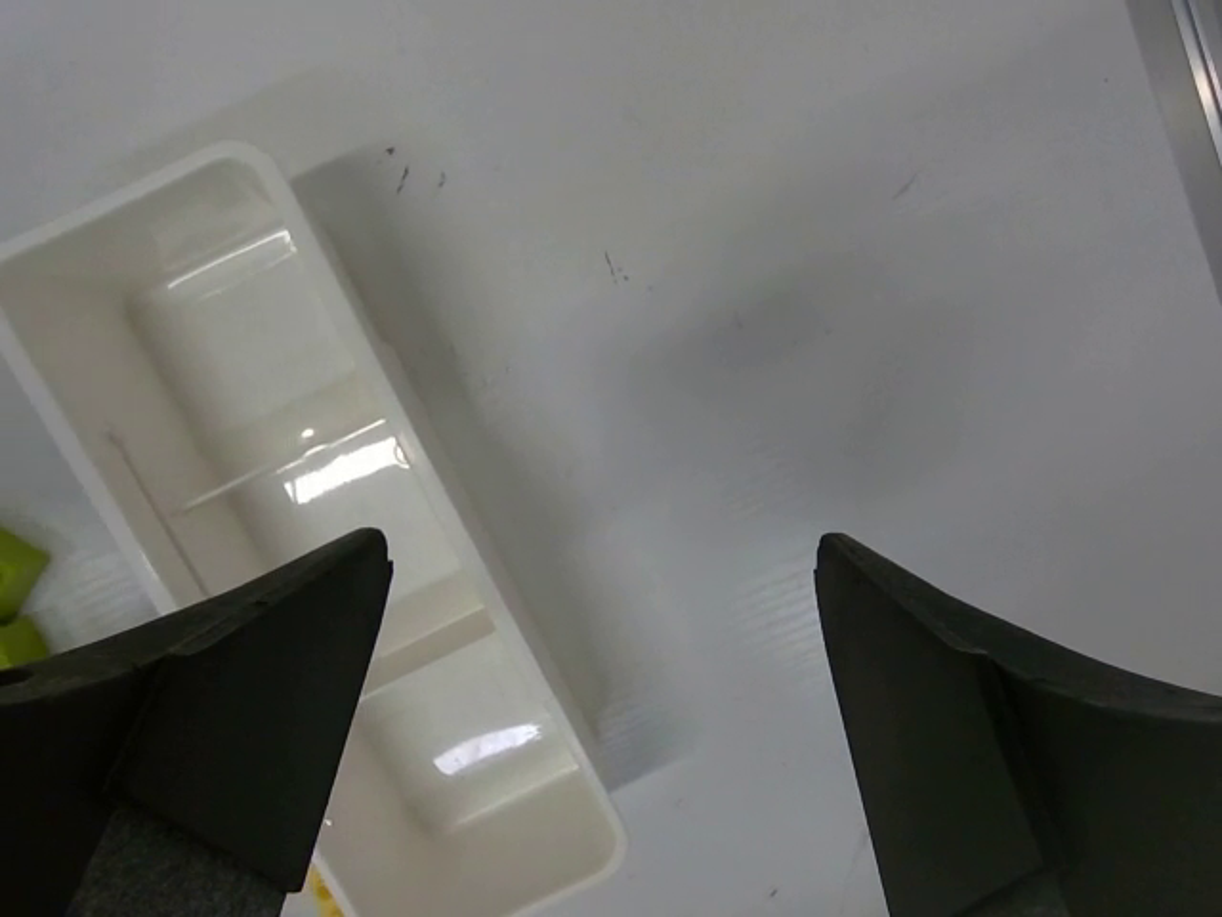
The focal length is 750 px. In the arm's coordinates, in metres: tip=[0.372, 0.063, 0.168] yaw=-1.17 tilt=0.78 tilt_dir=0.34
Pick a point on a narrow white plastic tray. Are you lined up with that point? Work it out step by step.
Narrow white plastic tray: pixel (188, 342)
Going straight down, the gripper lands at: (596, 465)
Offset right in the picture ≈ -0.153 m
Offset up in the picture ≈ 0.049 m
Picture right, in the arm's axes = (cos(yaw), sin(yaw)) = (cos(-1.17), sin(-1.17)) = (0.390, -0.921)
Picture up, in the arm's axes = (-sin(yaw), cos(yaw)) = (0.921, 0.390)
Move = offset right × picture right + offset up × picture up = -0.153 × (0.390, -0.921) + 0.049 × (0.921, 0.390) = (-0.015, 0.160) m
Target = tip + move = (0.372, 0.063) + (-0.015, 0.160) = (0.357, 0.223) m
Length of the move = √((-0.015)² + 0.160²) = 0.161 m
Lined up (within 0.02 m)? 0.161 ≥ 0.02, so no
